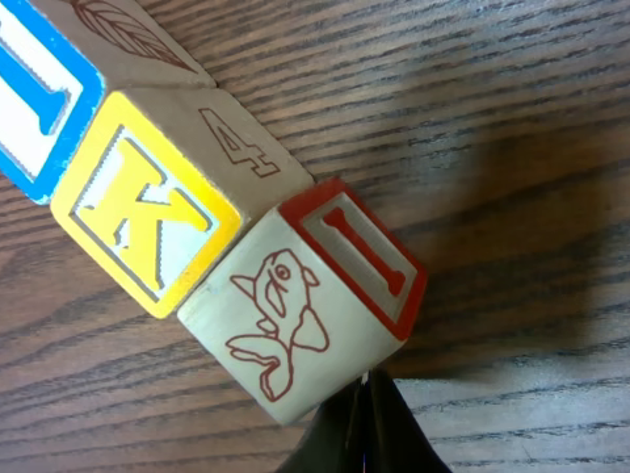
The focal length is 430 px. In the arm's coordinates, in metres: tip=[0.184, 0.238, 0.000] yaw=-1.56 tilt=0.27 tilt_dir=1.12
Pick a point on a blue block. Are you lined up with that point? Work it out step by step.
Blue block: at (26, 87)
Going straight down, the gripper lands at: (372, 364)
Offset right in the picture ≈ -0.052 m
Offset up in the picture ≈ 0.064 m
Picture right, in the arm's axes = (cos(yaw), sin(yaw)) = (cos(-1.56), sin(-1.56)) = (0.011, -1.000)
Picture up, in the arm's axes = (-sin(yaw), cos(yaw)) = (1.000, 0.011)
Move = offset right · picture right + offset up · picture up = -0.052 · (0.011, -1.000) + 0.064 · (1.000, 0.011) = (0.063, 0.053) m
New position = tip + move = (0.184, 0.238) + (0.063, 0.053) = (0.247, 0.291) m
Length of the move = √(0.063² + 0.053²) = 0.082 m
Lined up (within 0.02 m)? 0.082 ≥ 0.02, so no
